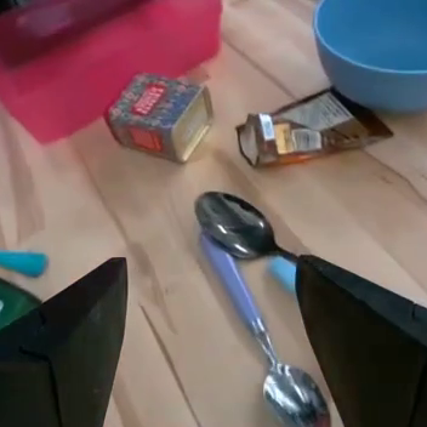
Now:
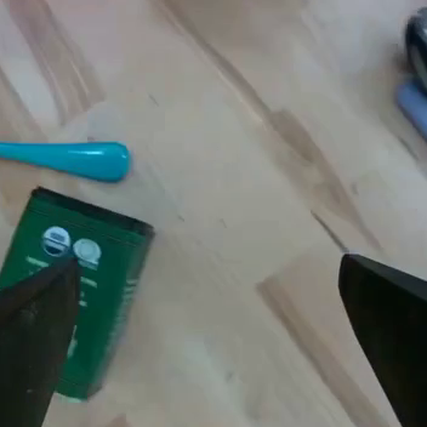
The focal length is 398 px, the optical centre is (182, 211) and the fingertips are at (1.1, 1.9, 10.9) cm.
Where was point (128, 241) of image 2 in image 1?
[19, 302]
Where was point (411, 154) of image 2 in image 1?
[203, 272]
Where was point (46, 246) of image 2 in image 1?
out of view
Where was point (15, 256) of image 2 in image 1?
out of view
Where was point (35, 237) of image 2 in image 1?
out of view
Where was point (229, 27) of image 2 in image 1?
[122, 195]
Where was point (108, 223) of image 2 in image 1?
[13, 292]
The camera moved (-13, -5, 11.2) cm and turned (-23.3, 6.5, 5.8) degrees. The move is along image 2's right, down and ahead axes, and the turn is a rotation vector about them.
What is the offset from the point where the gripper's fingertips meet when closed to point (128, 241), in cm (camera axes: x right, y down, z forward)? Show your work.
In image 1: (19, 302)
Lens distortion: small
With the camera's turn undone = (19, 302) rotated by (23.3, -6.5, -5.8) degrees = (-31, 157)
Parallax in x = -31 - 128 = -159 px
Pixels from centre = -31 - 182 = -213 px
Depth = (focal length · move right - pixels from centre · move ahead) / parallax = (398 · (-13) - (-213) · 11.2) / (-159) = (-5174 - (-2385.6)) / (-159) = -2788.4 / (-159) = 17.5 cm
Right of the camera = (x - centre x) · depth / focal length = (128 - 182) · 17.5 / 398 = -2.4 cm
Down from the camera = (y - centre y) · depth / focal length = (241 - 211) · 17.5 / 398 = 1.3 cm
From the fingertips = (right, down, depth) - fingertips = (-2.4, 1.3, 17.5) - (1.1, 1.9, 10.9) = (-3.5, -0.6, 6.6) cm
If I closed now, would that point be between the fingertips? no
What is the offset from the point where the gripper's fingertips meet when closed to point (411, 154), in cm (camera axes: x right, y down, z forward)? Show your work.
In image 1: (203, 272)
Lens distortion: small
With the camera's turn undone = (203, 272) rotated by (23.3, -6.5, -5.8) degrees = (155, 107)
Parallax in x = 155 - 411 = -256 px
Pixels from centre = 155 - 182 = -27 px
Depth = (focal length · move right - pixels from centre · move ahead) / parallax = (398 · (-13) - (-27) · 11.2) / (-256) = (-5174 - (-302.4)) / (-256) = -4871.6 / (-256) = 19.0 cm
Right of the camera ≈ 11.1 cm
Down from the camera ≈ -2.7 cm
From the fingertips = (right, down, depth) - fingertips = (11.1, -2.7, 19.0) - (1.1, 1.9, 10.9) = (10.0, -4.6, 8.1) cm
If I closed now, would that point be between the fingertips? no
